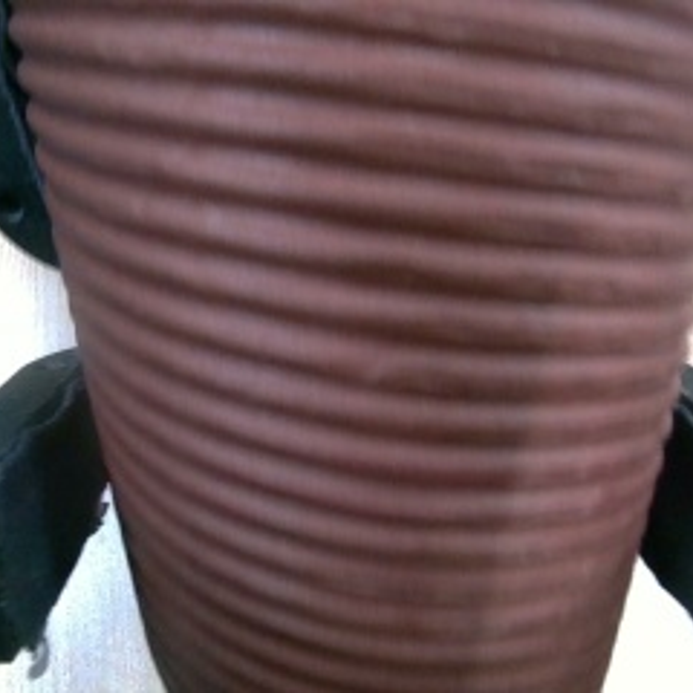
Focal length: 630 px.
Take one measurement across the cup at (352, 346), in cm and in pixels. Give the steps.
Actual span ~ 5.9 cm
Endpoints: (82, 346), (685, 346)
Span in the image = 685 - 82 = 603 px
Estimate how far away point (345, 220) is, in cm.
4.5
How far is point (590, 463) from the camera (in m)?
0.057
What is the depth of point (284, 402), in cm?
5.1
